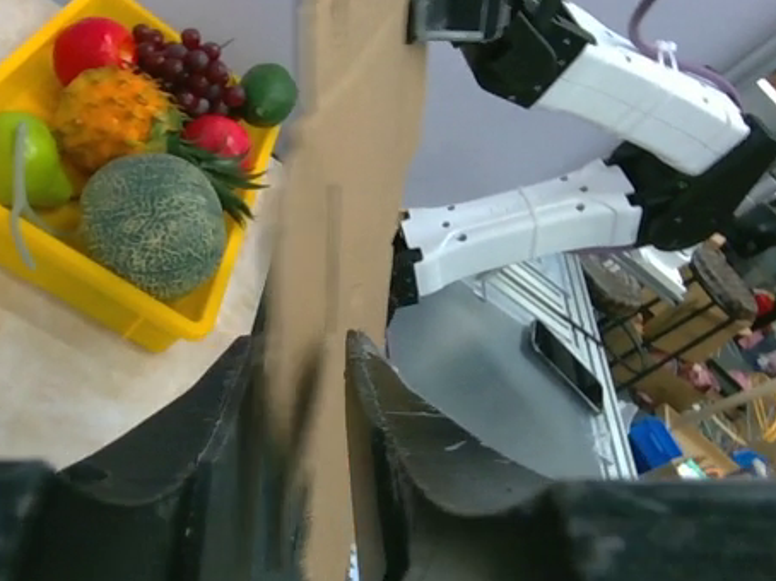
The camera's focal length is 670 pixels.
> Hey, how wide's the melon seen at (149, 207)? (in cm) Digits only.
11.4
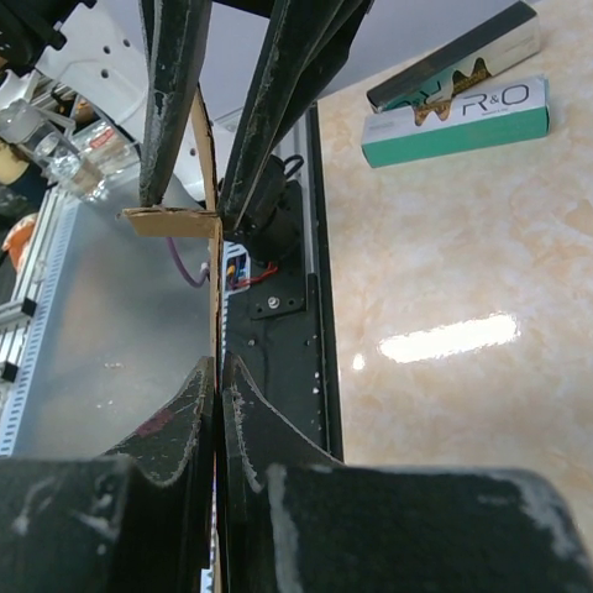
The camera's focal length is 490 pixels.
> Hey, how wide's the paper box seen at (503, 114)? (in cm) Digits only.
5.6
